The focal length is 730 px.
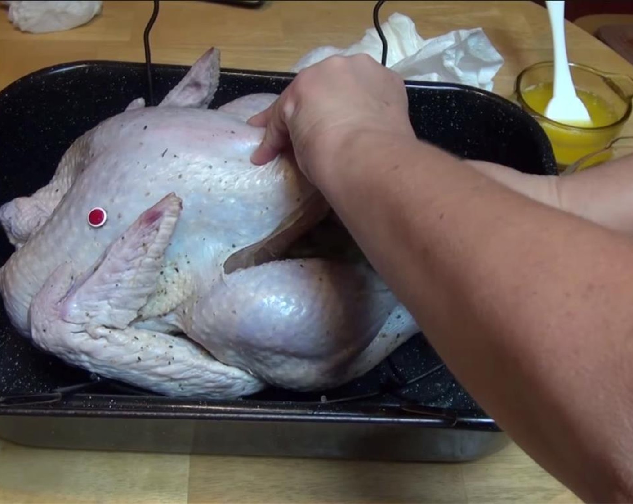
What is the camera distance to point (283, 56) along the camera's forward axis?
3.84 feet

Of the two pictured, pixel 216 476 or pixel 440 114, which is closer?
pixel 216 476

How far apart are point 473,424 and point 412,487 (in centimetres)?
15

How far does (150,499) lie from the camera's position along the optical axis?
2.27ft

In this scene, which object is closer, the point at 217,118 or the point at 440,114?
the point at 217,118

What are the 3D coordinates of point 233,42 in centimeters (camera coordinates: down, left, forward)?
(-34, 13, 118)

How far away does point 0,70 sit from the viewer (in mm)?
1099

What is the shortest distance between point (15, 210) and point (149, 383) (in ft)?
0.77

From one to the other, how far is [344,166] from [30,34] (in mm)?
826

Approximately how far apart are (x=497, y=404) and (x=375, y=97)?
30 cm

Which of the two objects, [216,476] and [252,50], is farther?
[252,50]

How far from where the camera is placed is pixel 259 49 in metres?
1.18

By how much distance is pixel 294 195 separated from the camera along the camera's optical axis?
26.9 inches

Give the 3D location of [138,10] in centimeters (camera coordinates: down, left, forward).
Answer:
(-40, 30, 122)

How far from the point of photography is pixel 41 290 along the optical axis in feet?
2.18

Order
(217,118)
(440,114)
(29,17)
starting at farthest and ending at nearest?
(29,17)
(440,114)
(217,118)

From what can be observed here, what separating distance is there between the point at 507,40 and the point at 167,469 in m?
0.90

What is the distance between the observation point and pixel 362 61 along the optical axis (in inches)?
26.0

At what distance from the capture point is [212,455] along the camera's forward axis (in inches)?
28.4

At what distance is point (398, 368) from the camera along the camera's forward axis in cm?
79

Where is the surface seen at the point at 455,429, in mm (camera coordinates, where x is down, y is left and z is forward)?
(145, -114, 603)

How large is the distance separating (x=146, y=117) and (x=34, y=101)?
0.67ft

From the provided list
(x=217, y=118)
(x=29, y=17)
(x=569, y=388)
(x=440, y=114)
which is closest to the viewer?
(x=569, y=388)
